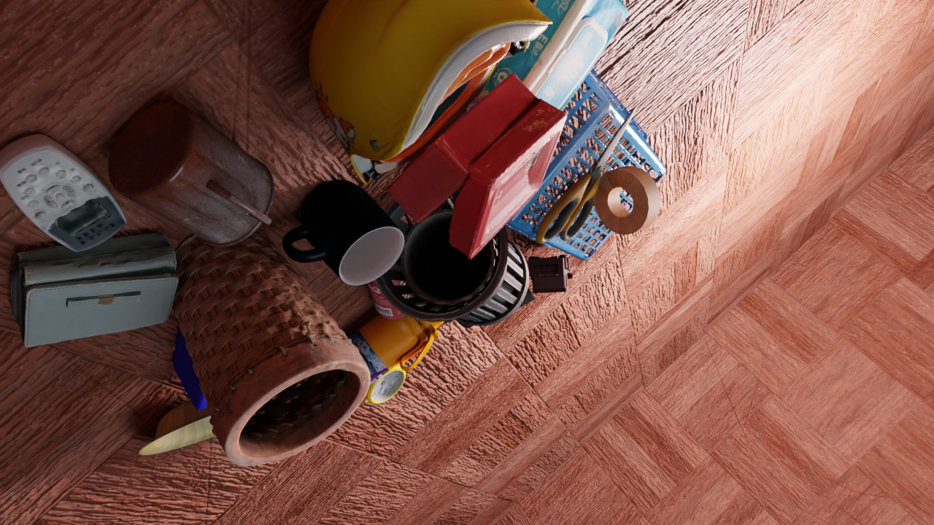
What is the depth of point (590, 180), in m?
0.900
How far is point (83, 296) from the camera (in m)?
0.592
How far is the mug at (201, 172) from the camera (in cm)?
56.6
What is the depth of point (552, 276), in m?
1.113
